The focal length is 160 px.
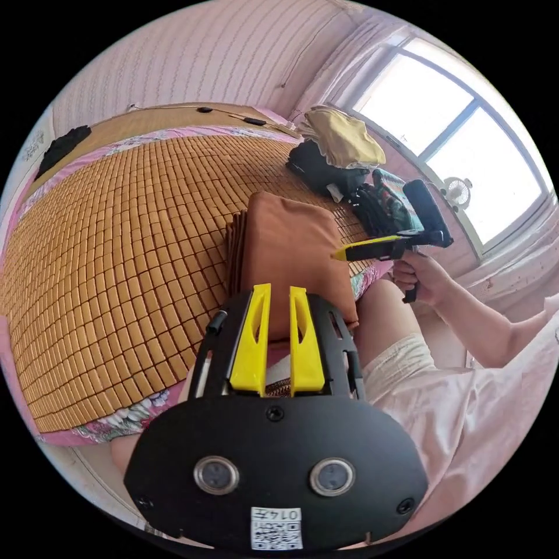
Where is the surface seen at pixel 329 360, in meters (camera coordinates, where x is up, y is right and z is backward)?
(-0.035, 0.022, -0.069)

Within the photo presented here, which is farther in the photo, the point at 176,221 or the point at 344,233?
the point at 344,233

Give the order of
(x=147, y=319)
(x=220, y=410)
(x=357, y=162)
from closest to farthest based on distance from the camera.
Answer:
(x=220, y=410)
(x=147, y=319)
(x=357, y=162)

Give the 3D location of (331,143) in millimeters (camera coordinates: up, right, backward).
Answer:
(467, 165, -406)

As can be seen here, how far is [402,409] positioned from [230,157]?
916 mm

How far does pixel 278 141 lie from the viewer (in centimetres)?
76.8

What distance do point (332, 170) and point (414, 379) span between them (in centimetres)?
70.2

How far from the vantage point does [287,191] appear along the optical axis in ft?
1.794

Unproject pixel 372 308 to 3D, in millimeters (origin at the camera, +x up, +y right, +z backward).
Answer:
(-71, 277, -454)

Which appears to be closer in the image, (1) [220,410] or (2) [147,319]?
(1) [220,410]

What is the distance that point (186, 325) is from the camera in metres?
0.261

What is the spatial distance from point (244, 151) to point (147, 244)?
599 millimetres

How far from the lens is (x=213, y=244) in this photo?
1.145 feet

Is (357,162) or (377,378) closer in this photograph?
(377,378)

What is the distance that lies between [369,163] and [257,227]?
1.868ft

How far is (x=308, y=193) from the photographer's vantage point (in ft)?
1.948

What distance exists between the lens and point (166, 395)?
0.201 metres

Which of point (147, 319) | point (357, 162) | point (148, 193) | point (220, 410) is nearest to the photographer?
point (220, 410)

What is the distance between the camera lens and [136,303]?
0.236 m

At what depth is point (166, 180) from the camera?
0.368 m

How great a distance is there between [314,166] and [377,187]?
28.4 cm

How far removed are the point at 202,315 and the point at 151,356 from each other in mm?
123

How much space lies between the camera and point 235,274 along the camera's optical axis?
307 mm
